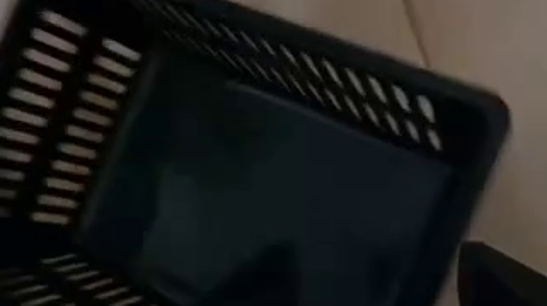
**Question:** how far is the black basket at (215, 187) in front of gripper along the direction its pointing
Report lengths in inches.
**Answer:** About 3.4 in.

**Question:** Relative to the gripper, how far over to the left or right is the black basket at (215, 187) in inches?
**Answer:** Left: 2.1 in.

